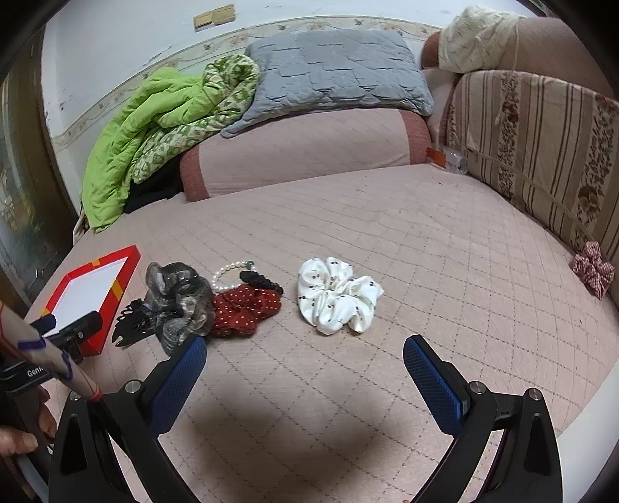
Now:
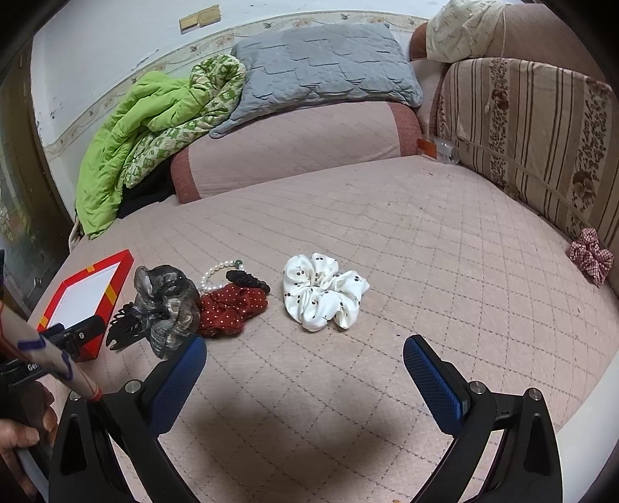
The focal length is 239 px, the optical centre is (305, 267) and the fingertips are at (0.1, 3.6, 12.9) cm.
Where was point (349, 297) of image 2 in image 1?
[365, 302]
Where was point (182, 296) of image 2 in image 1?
[197, 294]
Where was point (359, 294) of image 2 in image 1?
[374, 299]
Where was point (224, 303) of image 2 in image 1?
[238, 304]
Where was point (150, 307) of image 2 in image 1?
[162, 304]
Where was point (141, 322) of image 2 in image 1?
[150, 319]
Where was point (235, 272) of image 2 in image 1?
[248, 273]
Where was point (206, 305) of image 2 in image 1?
[218, 305]
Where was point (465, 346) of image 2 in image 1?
[473, 352]
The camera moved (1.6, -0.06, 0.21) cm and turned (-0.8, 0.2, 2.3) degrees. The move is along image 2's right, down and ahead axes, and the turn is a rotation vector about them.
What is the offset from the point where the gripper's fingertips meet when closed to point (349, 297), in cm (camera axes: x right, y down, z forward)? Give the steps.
Match in image 1: (365, 302)
Lens distortion: too large to triangulate
Estimated depth ~ 22.9 cm
Right of the camera ~ 4.3 cm
Down from the camera ~ 3.0 cm
Offset = (right, down, depth) - fingertips = (4.3, 3.0, 22.9) - (0.1, 3.6, 12.9) = (4.2, -0.6, 10.0) cm
Would the fingertips close on that exact spot? no
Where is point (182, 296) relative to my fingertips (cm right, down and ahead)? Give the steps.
Match in image 1: (197, 294)
Lens distortion: too large to triangulate
Estimated depth ~ 20.5 cm
Right of the camera ~ -11.8 cm
Down from the camera ~ 2.8 cm
Offset = (right, down, depth) - fingertips = (-11.8, 2.8, 20.5) - (0.1, 3.6, 12.9) = (-11.9, -0.8, 7.6) cm
Would the fingertips close on that exact spot? no
